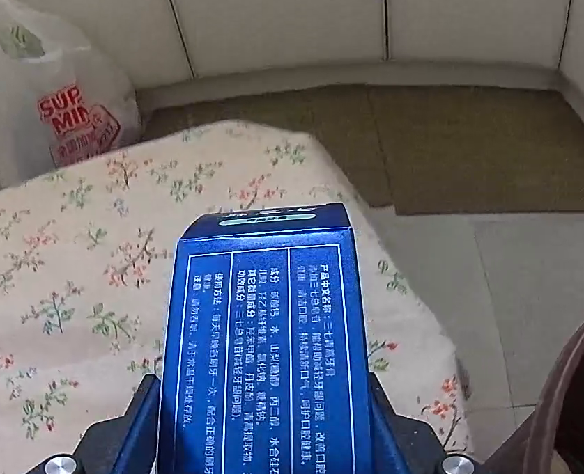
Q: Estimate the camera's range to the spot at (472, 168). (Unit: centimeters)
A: Depth: 70.3 centimeters.
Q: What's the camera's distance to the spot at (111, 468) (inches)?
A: Close to 2.8 inches.
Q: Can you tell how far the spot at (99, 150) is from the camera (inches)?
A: Somewhere near 29.9 inches.
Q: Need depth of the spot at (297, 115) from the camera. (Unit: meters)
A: 0.854 meters or so.
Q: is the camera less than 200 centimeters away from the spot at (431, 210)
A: Yes.
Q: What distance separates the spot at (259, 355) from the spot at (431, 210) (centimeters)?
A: They're about 59.2 centimeters apart.
